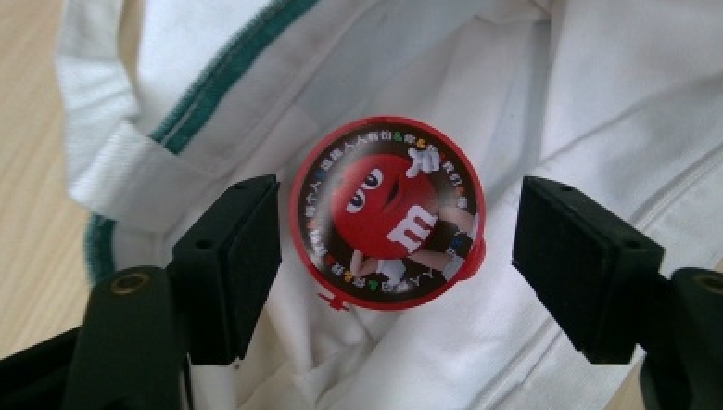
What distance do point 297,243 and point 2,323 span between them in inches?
7.04

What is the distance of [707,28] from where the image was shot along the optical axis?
181 millimetres

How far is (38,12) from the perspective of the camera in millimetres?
230

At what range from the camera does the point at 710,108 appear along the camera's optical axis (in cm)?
17.9

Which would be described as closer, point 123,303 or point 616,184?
point 123,303

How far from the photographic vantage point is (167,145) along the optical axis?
0.362ft

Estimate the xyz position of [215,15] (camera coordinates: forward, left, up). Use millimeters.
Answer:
(171, 62, 80)

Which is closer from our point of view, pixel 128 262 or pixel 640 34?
pixel 128 262

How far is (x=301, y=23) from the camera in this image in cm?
12.1

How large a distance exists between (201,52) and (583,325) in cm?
16.8

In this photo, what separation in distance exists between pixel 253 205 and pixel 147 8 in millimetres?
128

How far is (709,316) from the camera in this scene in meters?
0.059

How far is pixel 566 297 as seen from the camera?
85 mm

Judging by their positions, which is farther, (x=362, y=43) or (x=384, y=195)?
(x=362, y=43)

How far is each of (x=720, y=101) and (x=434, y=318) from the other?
166 millimetres

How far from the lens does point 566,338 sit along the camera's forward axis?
17.2cm

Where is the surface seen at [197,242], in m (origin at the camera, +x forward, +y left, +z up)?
(0.075, 0.030, -0.007)

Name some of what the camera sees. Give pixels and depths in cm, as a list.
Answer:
- round red candy tin (384, 212): 13.0 cm
- white bag (610, 101): 19.1 cm
